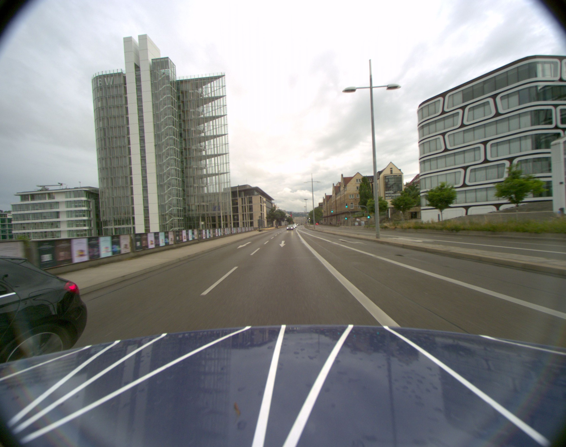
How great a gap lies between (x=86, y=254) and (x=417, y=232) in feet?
106

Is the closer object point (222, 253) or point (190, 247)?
point (222, 253)

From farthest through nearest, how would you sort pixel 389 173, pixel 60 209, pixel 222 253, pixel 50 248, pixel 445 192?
pixel 60 209 → pixel 389 173 → pixel 445 192 → pixel 222 253 → pixel 50 248

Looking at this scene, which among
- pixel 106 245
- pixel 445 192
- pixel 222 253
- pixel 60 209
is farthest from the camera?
pixel 60 209

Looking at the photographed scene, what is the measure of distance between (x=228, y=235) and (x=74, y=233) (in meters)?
85.8

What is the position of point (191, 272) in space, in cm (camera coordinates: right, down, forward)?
(-346, 174, 742)

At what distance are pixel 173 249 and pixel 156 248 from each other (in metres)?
1.94

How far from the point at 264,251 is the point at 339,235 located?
14106 millimetres

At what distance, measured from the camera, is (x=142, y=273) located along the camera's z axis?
708cm

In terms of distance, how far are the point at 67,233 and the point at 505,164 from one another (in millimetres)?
127493

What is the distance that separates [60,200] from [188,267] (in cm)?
10561

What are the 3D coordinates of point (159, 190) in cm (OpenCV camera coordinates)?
(-4556, -1273, 7266)

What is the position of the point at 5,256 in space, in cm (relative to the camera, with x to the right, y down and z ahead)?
(-735, 82, 524)

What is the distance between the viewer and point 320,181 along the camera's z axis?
52.1m

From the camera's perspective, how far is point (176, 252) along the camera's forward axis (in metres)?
12.6

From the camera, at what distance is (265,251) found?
41.4ft

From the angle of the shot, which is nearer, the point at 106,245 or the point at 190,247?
the point at 106,245

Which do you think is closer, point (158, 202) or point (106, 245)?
point (106, 245)

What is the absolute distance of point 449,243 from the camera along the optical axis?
47.1 ft

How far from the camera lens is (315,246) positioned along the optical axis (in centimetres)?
1463

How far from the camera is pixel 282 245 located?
15.6m

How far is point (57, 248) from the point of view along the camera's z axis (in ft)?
21.1

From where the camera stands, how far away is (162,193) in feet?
239
